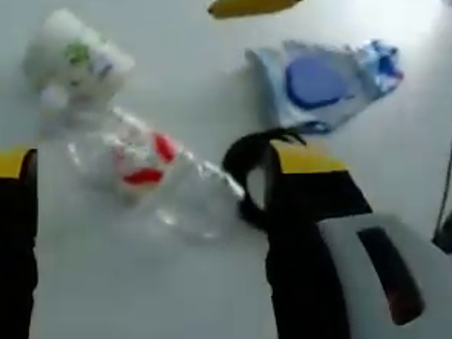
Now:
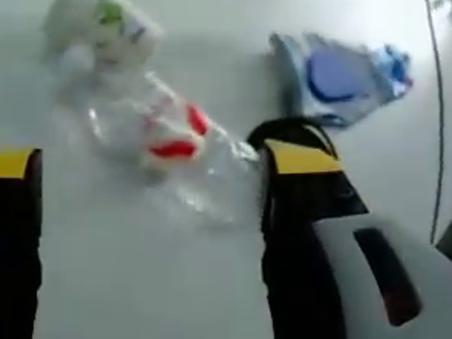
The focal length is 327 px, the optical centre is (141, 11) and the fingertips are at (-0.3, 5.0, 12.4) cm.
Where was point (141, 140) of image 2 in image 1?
[114, 169]
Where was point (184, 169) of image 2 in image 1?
[155, 193]
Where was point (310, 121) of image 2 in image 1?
[290, 132]
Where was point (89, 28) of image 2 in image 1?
[60, 69]
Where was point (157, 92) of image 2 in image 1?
[125, 125]
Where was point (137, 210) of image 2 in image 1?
[116, 232]
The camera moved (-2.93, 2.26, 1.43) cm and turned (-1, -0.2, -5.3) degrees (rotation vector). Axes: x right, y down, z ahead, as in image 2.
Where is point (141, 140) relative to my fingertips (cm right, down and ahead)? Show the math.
Same point in image 1: (114, 169)
Lens distortion: too large to triangulate
Depth: about 19.6 cm
Right of the camera: about 0.0 cm
Down from the camera: about 8.1 cm
Offset = (right, down, depth) - fingertips = (0.0, 8.1, 19.6) - (-0.3, 5.0, 12.4) = (0.3, 3.1, 7.2) cm
Would closing now pinch that exact spot? no
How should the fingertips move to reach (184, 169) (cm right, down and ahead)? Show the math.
Same point in image 1: (155, 193)
Lens distortion: too large to triangulate
Depth: about 19.4 cm
Right of the camera: about 2.8 cm
Down from the camera: about 10.3 cm
Offset = (right, down, depth) - fingertips = (2.8, 10.3, 19.4) - (-0.3, 5.0, 12.4) = (3.1, 5.3, 7.0) cm
Would closing now pinch that exact spot? no
